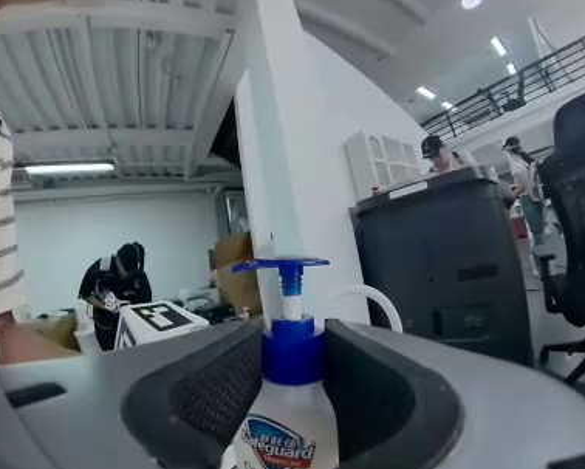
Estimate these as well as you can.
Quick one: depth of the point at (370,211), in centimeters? 82.9cm
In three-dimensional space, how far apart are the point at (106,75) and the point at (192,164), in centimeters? 182.4cm
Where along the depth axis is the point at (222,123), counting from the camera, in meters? 2.325m
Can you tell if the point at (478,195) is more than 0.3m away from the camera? yep
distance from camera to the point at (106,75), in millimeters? 1398mm
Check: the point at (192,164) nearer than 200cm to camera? nope
